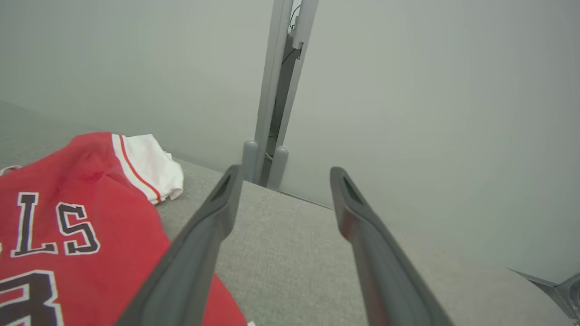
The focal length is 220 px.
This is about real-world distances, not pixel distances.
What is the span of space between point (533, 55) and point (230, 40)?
59.5cm

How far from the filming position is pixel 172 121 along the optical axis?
0.627 m

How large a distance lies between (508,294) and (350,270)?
0.613 feet

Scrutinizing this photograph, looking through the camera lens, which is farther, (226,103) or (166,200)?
(226,103)

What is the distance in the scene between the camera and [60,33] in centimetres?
54.9

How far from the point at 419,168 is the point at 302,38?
413 mm

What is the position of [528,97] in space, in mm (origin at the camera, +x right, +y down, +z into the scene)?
(476, -165, 422)

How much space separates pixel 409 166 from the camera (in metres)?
0.560

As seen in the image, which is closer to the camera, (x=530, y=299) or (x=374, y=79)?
(x=530, y=299)

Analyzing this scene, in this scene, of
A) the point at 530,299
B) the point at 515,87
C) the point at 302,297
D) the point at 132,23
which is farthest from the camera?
the point at 132,23

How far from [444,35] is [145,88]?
0.702 m

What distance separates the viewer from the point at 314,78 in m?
0.498

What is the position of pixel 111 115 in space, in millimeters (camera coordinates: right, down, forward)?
(-543, -194, 658)

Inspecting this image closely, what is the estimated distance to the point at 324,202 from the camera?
67.6 centimetres

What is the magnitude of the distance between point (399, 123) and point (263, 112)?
32.5 cm

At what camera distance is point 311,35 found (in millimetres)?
455

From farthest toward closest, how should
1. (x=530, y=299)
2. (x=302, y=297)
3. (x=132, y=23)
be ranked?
(x=132, y=23) → (x=530, y=299) → (x=302, y=297)

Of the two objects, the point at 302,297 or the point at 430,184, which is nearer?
the point at 302,297

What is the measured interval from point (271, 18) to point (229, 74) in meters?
0.152

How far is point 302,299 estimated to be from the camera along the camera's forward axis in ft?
0.602

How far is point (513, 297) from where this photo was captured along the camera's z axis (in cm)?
22.8

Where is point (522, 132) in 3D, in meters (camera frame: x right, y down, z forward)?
(0.500, -0.101, 0.458)

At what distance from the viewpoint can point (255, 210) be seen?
10.15 inches
